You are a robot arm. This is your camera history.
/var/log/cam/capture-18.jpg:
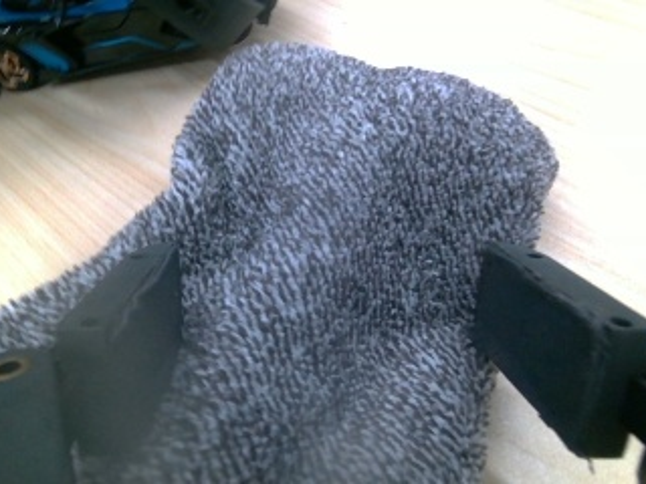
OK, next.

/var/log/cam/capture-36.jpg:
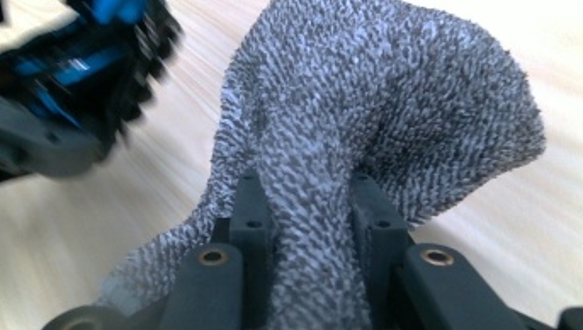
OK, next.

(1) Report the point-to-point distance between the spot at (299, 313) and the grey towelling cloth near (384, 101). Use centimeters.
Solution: 5.5 cm
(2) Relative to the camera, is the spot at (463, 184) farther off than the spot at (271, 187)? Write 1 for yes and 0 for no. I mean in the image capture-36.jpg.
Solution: 1
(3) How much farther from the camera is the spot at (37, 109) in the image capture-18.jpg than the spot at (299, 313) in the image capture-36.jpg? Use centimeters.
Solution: 9.4 cm
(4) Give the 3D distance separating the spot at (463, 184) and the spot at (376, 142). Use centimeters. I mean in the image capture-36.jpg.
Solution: 3.1 cm
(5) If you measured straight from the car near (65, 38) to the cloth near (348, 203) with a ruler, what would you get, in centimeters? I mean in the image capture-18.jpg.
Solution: 14.0 cm
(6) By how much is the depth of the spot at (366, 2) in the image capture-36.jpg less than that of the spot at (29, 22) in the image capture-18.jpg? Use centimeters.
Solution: 5.5 cm
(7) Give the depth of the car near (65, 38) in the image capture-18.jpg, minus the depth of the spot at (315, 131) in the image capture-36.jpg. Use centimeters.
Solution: 6.9 cm
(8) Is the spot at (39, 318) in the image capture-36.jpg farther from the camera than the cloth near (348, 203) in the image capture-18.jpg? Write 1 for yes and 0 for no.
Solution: 1
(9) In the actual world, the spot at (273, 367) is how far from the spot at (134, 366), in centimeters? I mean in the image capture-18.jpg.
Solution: 2.6 cm
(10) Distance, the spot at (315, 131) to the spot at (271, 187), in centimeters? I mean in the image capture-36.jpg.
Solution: 1.7 cm
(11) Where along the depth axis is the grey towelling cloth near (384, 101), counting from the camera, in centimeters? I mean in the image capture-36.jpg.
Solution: 9.4 cm
